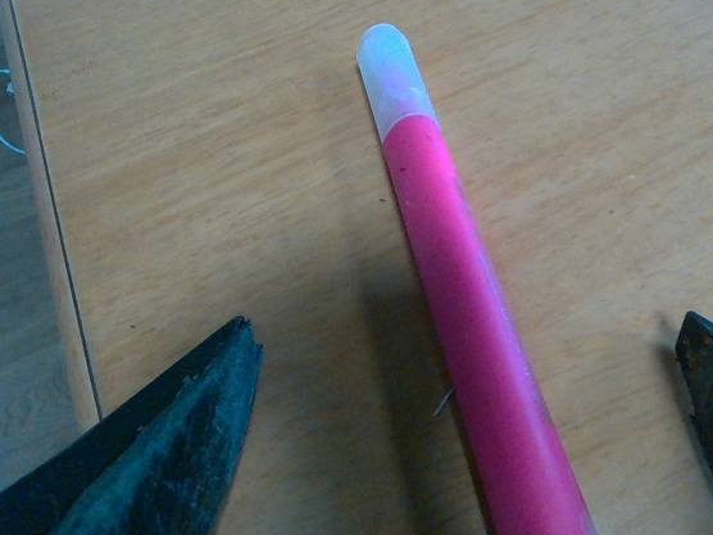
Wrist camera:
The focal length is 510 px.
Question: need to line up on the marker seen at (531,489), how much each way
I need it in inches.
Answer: right by 0.3 inches, then down by 0.3 inches

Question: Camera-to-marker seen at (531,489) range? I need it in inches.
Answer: about 3.2 inches

